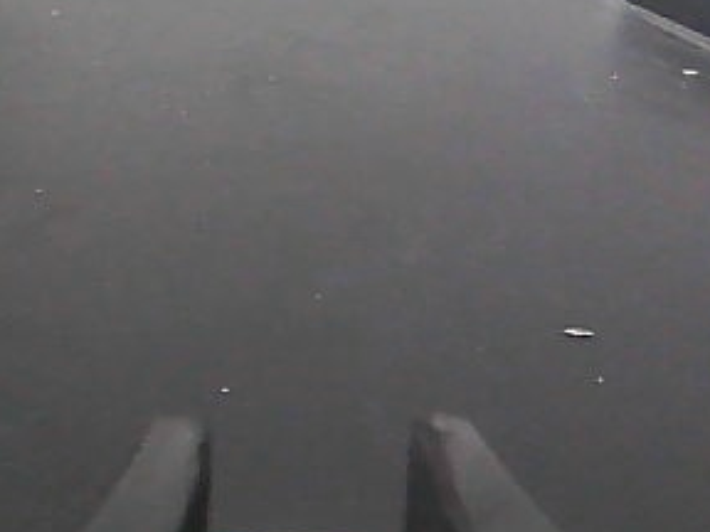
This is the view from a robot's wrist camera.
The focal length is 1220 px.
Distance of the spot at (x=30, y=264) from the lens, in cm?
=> 35.2
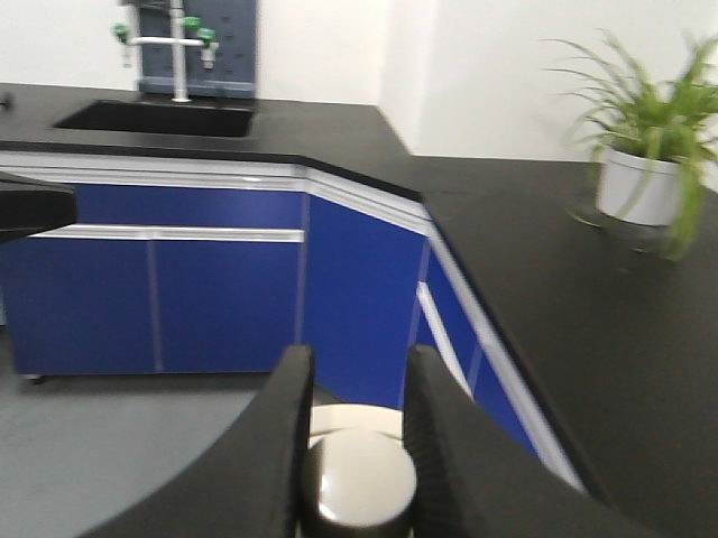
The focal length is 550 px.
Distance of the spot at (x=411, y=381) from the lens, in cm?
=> 11.0
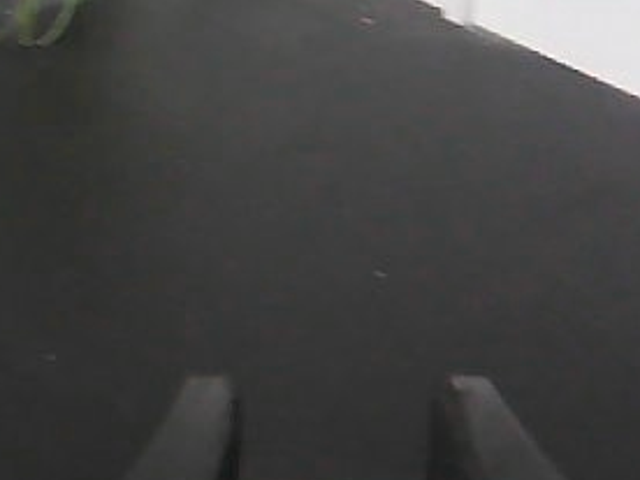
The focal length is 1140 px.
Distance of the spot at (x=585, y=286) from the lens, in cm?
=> 67.4
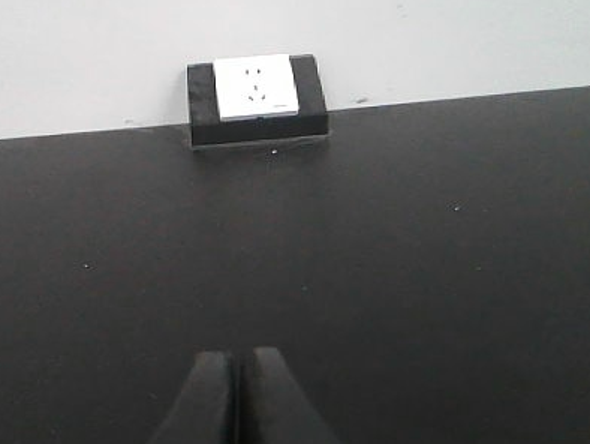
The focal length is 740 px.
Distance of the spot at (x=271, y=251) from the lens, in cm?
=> 54.6
